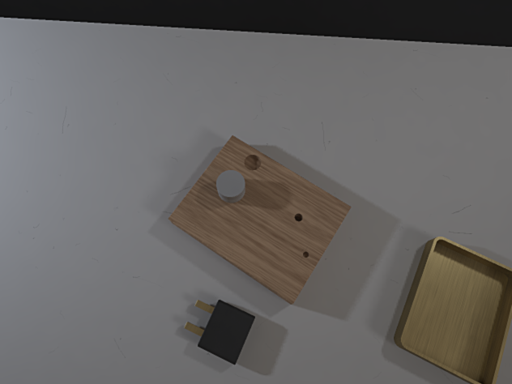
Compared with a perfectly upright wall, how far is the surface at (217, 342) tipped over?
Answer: 90°.
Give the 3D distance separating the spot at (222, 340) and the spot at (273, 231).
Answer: 11.2 cm.
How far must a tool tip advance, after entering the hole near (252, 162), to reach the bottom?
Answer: 0.5 cm.
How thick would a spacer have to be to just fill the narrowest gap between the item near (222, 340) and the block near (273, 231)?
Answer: 2.9 cm.
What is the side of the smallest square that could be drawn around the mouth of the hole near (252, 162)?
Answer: 1.8 cm.
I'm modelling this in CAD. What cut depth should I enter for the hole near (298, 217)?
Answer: 1.1 cm.
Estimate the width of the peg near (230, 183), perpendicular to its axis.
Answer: 2.8 cm.
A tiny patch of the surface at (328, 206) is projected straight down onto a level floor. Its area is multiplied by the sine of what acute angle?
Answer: 90°.
